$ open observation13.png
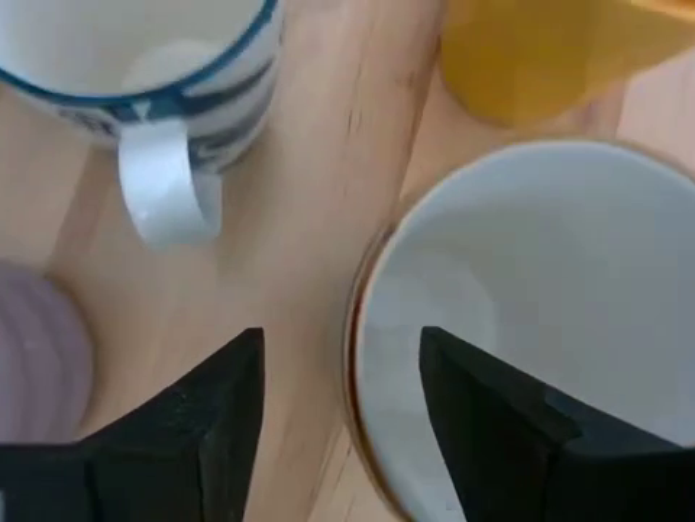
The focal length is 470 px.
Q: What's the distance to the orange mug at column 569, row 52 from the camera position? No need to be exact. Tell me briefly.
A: Looks like 6 inches.
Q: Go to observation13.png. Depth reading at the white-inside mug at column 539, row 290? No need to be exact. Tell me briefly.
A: Close to 7 inches.
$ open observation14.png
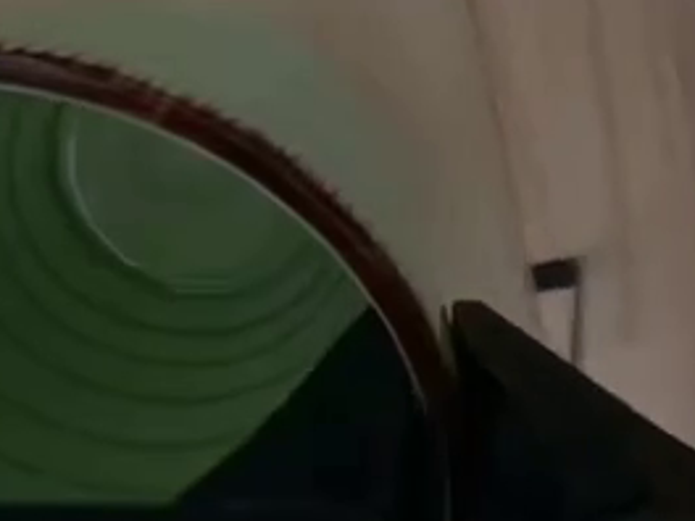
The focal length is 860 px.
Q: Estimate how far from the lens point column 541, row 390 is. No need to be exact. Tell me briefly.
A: It's 3 inches away.
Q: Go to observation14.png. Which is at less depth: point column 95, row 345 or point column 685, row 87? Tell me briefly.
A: point column 95, row 345
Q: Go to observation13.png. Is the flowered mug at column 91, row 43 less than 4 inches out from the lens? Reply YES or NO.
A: NO.
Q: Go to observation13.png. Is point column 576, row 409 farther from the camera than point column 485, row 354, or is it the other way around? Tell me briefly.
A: My answer is point column 485, row 354.
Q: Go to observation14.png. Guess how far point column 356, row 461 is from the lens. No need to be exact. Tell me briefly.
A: Its depth is about 3 inches.
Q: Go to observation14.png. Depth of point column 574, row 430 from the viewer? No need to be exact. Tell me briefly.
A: It's 3 inches away.
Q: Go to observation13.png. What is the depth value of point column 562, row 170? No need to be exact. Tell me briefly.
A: It's roughly 5 inches from the lens.
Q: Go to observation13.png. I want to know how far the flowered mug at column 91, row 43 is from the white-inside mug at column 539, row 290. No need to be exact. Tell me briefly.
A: Around 8 inches, point to point.
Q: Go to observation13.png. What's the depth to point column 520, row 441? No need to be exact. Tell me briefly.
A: The camera is 3 inches from point column 520, row 441.
